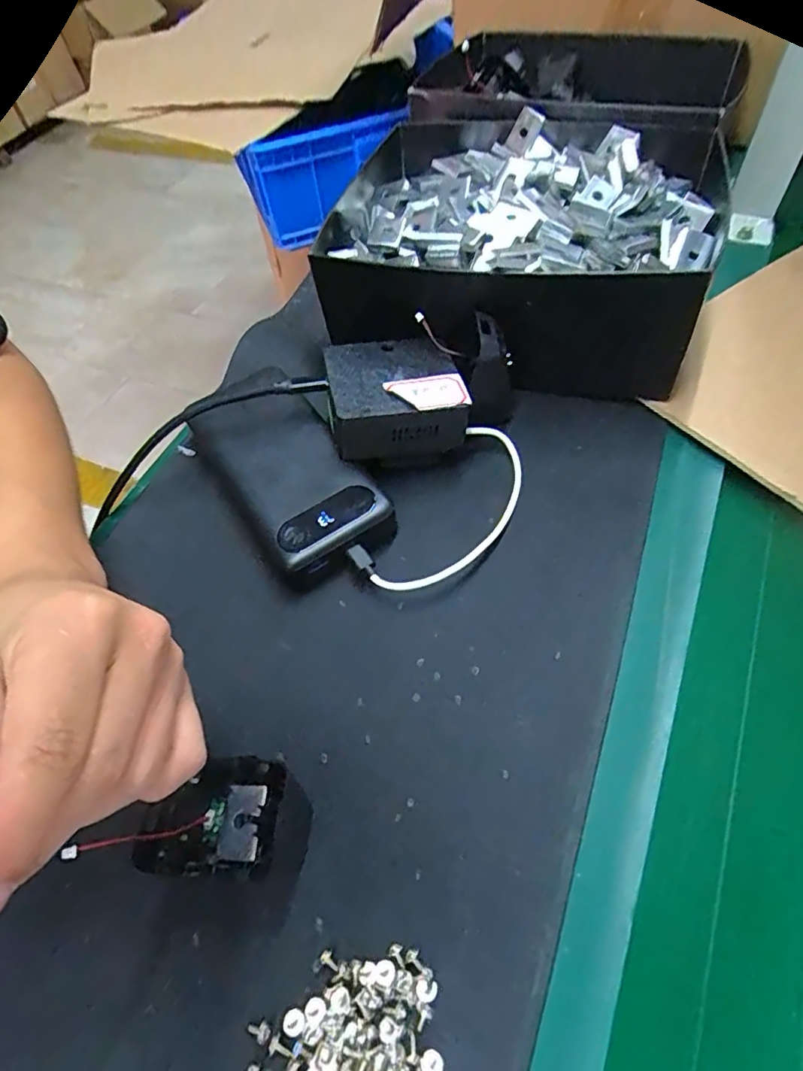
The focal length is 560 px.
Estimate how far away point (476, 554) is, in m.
0.314
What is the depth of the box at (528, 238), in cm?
41.0
